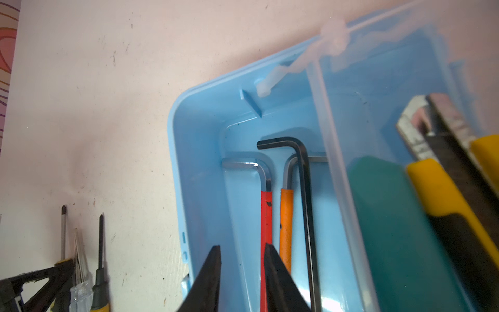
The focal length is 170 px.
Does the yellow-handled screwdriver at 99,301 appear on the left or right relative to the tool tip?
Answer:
Left
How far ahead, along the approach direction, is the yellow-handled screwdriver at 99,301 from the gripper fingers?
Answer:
0.06 metres
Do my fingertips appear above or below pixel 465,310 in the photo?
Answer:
Above
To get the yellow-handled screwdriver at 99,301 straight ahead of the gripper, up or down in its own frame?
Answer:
Down
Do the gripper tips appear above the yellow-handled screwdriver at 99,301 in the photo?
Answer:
Yes
